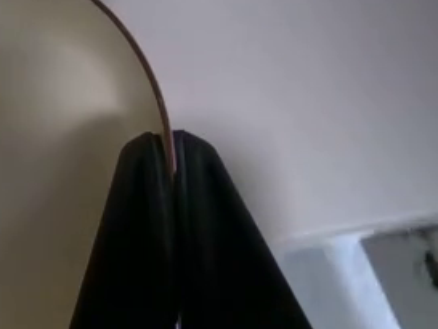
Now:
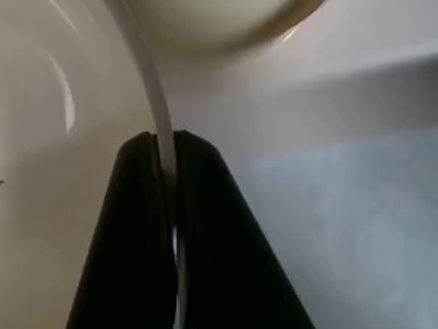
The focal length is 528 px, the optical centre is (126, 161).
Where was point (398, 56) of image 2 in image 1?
hidden
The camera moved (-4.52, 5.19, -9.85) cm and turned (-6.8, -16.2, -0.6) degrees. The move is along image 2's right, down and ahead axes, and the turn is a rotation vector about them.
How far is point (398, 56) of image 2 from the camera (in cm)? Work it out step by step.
Same point in image 1: hidden, so can't triangulate
Depth by eye ~ 22.5 cm
